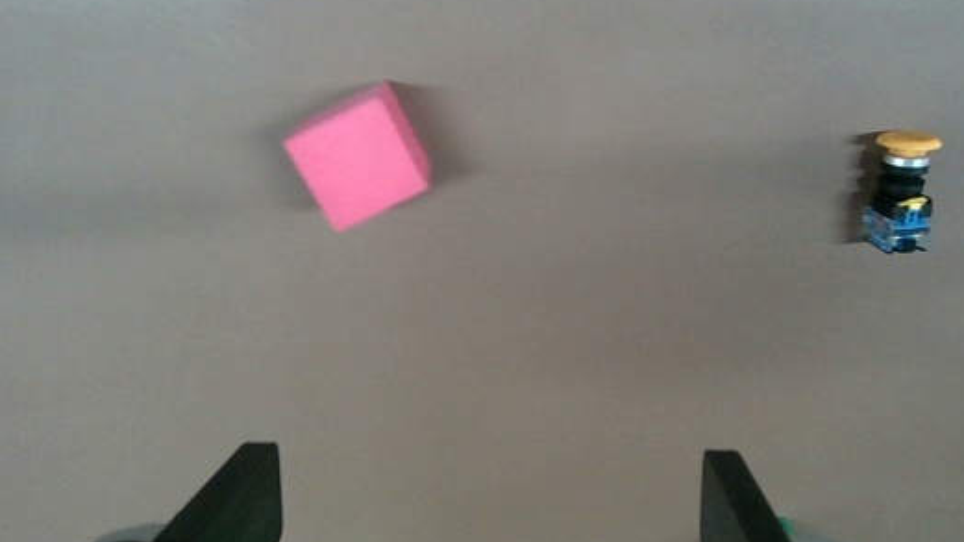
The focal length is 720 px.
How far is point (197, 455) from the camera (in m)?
0.518
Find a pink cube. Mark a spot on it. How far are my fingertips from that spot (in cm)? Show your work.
Where the fingertips would meet: at (491, 488), depth ≈ 16.4 cm
Pink cube: at (359, 158), depth ≈ 40.1 cm
Forward = object depth - fingertip depth = 40.1 - 16.4 = 23.7 cm
Right of the fingertips ≈ -8.8 cm
Down from the fingertips ≈ -9.5 cm
Distance = sqrt(forward^2 + right^2 + down^2) = sqrt(23.7^2 + (-8.8)^2 + (-9.5)^2) = 27.0 cm
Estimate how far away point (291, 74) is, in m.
0.439
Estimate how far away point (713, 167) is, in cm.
49.0
